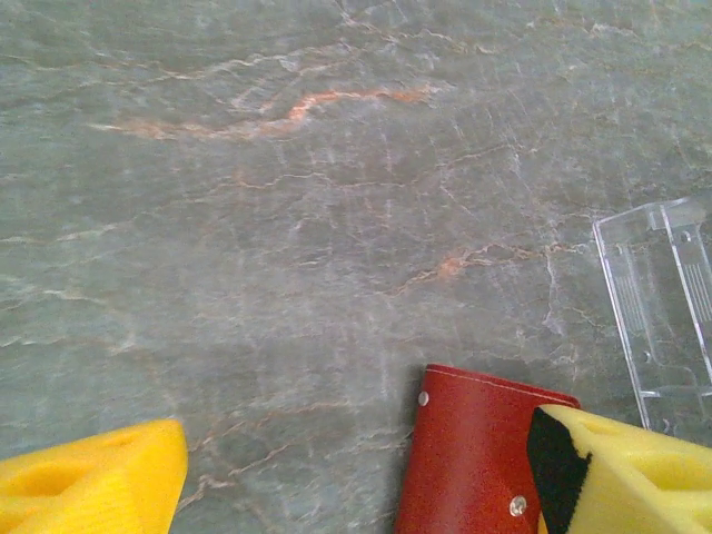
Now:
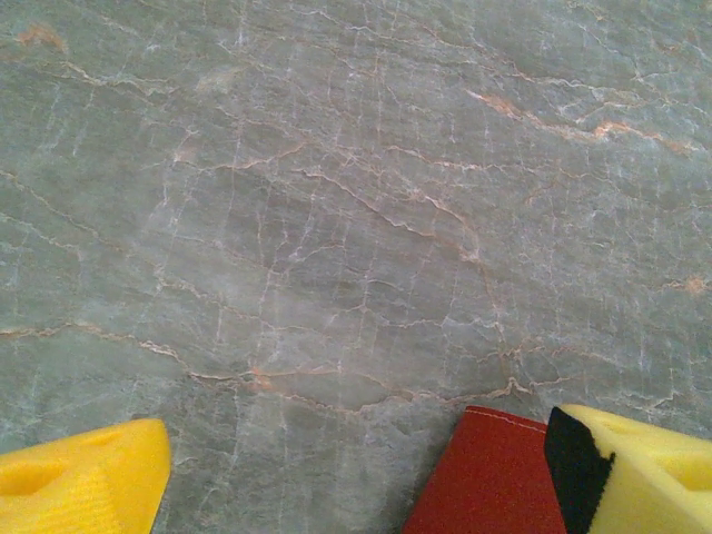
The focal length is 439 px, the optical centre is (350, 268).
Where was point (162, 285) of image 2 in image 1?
out of view
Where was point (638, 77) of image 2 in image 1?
[346, 20]
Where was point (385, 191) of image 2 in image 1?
out of view
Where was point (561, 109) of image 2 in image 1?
[236, 102]
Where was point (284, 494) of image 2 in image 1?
out of view
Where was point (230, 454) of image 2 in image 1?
out of view
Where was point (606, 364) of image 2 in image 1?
[336, 410]
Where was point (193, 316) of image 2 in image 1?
out of view
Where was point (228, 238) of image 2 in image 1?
out of view
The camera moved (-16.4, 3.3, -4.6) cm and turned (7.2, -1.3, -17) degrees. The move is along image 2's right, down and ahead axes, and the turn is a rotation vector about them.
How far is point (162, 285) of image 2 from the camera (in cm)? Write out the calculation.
Match in image 1: out of view, so can't triangulate
Depth ≈ 18.3 cm
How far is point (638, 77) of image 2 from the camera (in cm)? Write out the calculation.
Match in image 1: (346, 20)
Lens distortion: small
With the camera's turn undone = (346, 20) rotated by (-7.2, 1.3, 17) degrees = (417, 98)
Parallax in x = 417 - 638 = -221 px
Pixels from centre = 417 - 350 = 67 px
Depth = (focal length × move right - pixels from centre × move ahead) / parallax = (439 × (-16.4) - 67 × (-4.6)) / (-221) = (-7199.6 - (-308.2)) / (-221) = -6891.4 / (-221) = 31.2 cm
